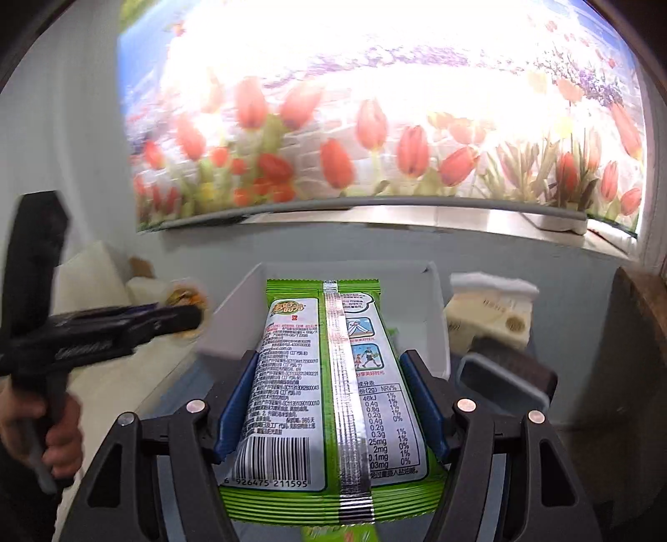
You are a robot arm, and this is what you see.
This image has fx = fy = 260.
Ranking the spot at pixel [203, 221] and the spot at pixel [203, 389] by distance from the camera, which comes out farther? The spot at pixel [203, 221] is further.
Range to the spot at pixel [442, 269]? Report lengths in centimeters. Roughly 48.2 centimeters from the viewpoint.
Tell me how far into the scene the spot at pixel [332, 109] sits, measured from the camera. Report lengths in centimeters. Estimated at 37.5 centimeters.
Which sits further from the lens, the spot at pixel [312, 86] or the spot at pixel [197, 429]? The spot at pixel [312, 86] sits farther back.
